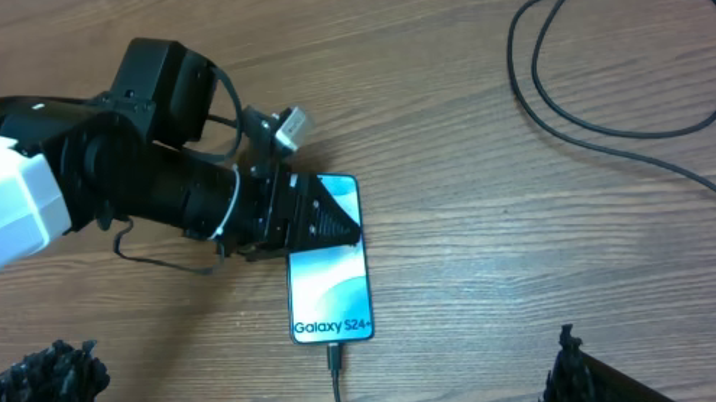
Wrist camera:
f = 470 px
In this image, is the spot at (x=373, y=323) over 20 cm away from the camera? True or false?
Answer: True
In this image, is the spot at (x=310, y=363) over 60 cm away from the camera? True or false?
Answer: False
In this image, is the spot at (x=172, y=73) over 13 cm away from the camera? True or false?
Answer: True
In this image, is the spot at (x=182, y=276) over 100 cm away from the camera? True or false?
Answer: False
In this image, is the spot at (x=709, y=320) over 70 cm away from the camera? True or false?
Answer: False
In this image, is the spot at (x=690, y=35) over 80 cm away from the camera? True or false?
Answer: False
